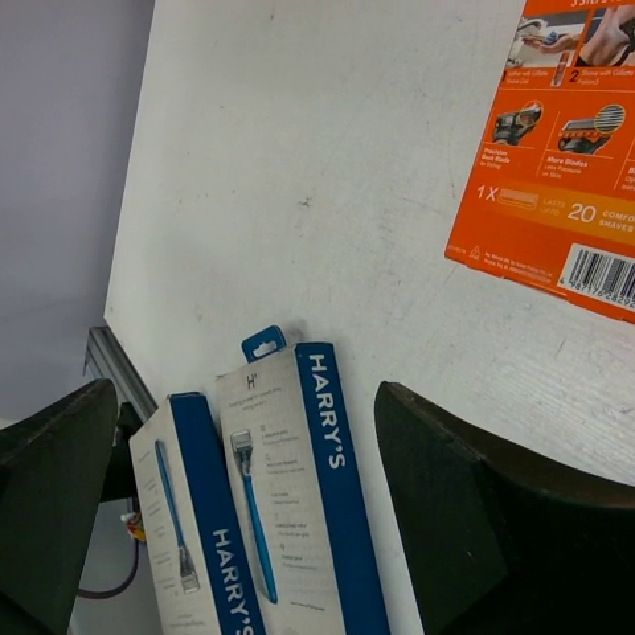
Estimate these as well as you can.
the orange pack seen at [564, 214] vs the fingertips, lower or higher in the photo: higher
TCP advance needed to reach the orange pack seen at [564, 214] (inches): 3.2
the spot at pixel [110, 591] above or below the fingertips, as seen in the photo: below
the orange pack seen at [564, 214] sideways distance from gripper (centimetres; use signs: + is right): +13.0
